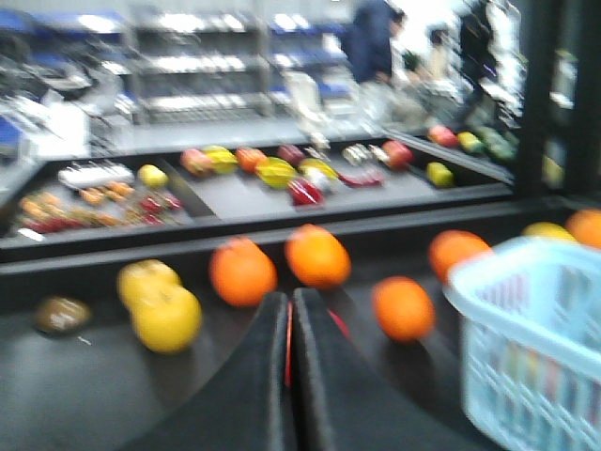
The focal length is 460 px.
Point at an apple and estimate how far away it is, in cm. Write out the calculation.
Position in the image: (165, 321)
Opposite edges: (150, 297), (189, 345)
Span in pixels = sqrt((189 - 150)^2 + (345 - 297)^2) = 62 px
True span ≈ 8.0 cm
Depth = focal length * true span / span in pixels = 460 * 8.0 / 62 = 59.4 cm
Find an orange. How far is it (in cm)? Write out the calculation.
Position in the image: (404, 307)
Opposite edges: (376, 317), (429, 299)
Span in pixels = sqrt((429 - 376)^2 + (317 - 299)^2) = 56 px
True span ≈ 7.3 cm
Depth = focal length * true span / span in pixels = 460 * 7.3 / 56 = 60.0 cm
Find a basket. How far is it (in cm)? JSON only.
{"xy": [527, 298], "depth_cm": 53.8}
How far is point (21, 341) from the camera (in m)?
0.631
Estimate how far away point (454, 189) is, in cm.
126.1
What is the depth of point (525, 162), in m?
0.944
